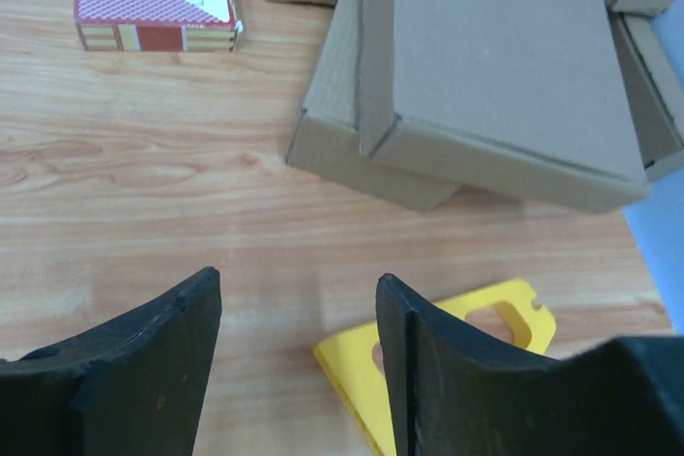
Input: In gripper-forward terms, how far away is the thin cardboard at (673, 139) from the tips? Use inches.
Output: I'd say 6.0 in.
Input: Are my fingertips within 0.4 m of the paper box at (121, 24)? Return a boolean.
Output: true
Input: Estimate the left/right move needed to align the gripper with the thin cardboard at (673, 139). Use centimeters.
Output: Something like 25.9 cm to the right.
